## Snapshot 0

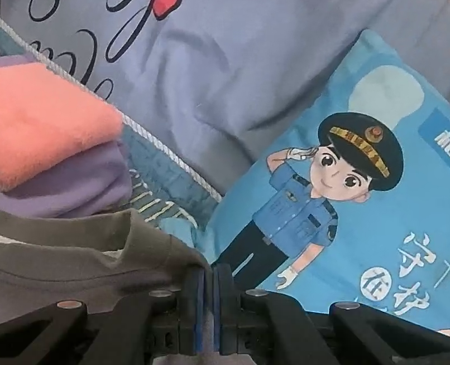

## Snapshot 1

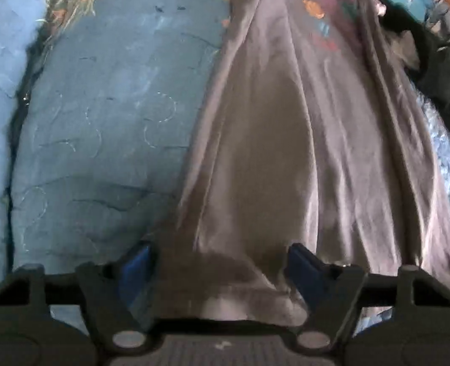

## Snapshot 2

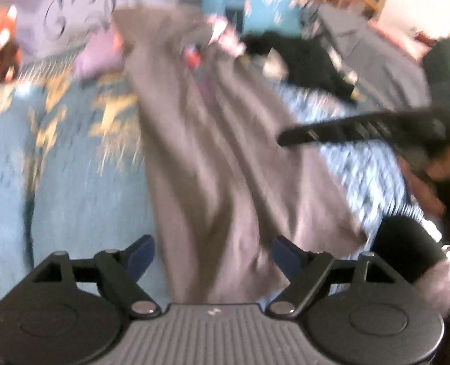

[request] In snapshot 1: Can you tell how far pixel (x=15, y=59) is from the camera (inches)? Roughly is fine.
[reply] approximately 7 inches
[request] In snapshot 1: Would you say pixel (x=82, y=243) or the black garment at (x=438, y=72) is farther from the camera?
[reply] the black garment at (x=438, y=72)
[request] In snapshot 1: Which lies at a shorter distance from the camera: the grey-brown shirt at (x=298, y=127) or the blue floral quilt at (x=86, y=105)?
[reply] the blue floral quilt
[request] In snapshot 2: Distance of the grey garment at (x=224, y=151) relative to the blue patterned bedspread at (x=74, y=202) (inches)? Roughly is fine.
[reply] approximately 8 inches
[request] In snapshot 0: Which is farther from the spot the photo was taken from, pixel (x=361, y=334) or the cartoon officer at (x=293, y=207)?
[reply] the cartoon officer at (x=293, y=207)
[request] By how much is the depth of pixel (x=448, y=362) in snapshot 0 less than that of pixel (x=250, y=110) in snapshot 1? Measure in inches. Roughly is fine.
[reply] 6 inches
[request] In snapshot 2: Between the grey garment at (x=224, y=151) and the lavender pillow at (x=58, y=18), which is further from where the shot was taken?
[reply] the lavender pillow
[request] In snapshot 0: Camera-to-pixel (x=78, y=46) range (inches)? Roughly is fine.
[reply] approximately 23 inches
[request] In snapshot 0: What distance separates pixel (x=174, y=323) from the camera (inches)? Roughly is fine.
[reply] approximately 4 inches
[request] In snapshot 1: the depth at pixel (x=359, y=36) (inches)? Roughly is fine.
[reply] approximately 14 inches
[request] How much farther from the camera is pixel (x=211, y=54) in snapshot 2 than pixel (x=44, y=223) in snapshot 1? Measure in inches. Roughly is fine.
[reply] 10 inches
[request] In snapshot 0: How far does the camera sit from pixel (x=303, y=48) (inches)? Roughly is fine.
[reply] approximately 20 inches
